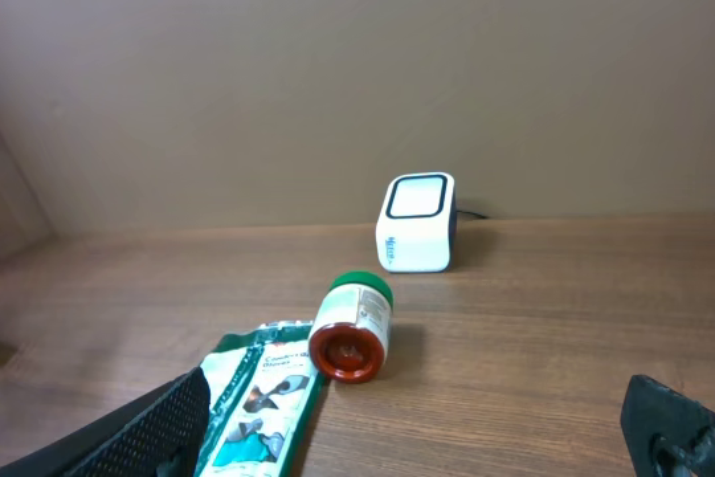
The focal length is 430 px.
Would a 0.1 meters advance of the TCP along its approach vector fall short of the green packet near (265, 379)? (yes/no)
Yes

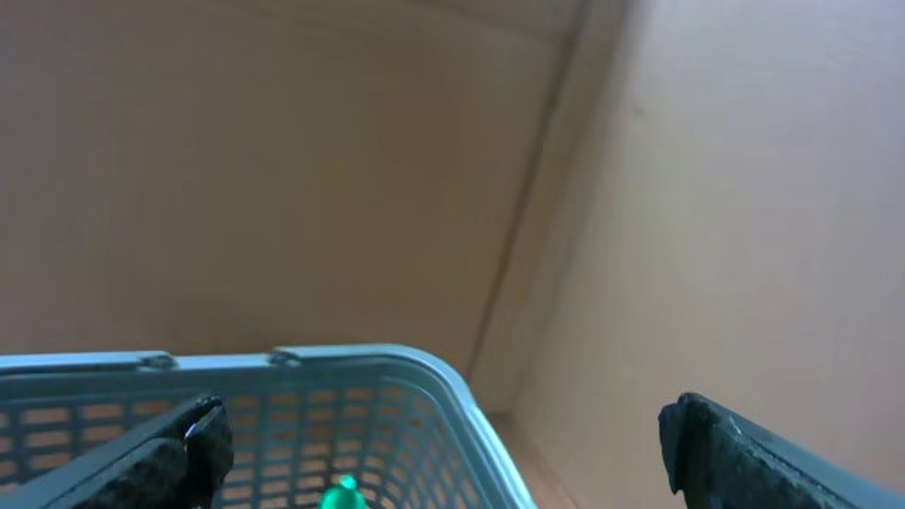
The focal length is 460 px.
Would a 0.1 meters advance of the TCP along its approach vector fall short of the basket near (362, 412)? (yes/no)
Yes

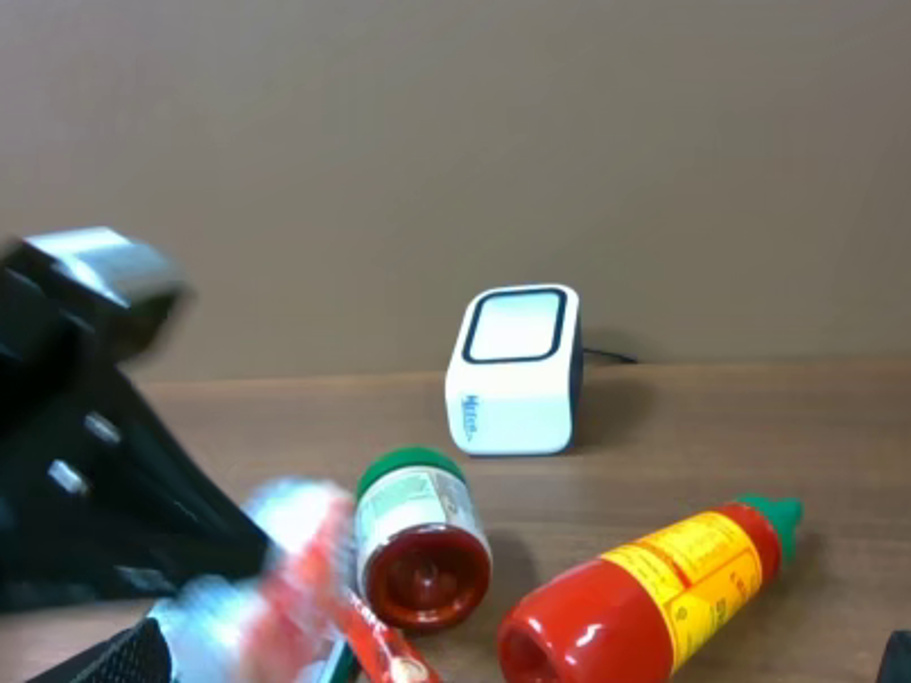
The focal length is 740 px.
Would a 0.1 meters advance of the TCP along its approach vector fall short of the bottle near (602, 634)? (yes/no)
Yes

